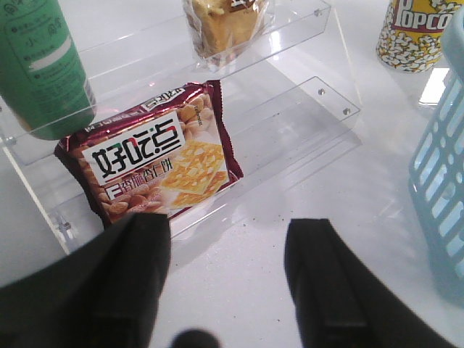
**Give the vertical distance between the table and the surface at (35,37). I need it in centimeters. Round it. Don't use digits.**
twenty centimetres

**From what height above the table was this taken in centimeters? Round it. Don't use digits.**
thirty-four centimetres

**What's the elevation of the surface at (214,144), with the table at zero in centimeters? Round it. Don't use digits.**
eight centimetres

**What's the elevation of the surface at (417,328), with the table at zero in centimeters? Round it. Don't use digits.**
twenty-six centimetres

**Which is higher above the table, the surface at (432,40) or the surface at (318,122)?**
the surface at (432,40)

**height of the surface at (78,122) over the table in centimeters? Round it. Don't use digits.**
twelve centimetres

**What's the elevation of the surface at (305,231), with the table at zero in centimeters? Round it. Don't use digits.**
twenty-four centimetres

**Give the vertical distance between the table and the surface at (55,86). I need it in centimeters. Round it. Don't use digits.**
sixteen centimetres

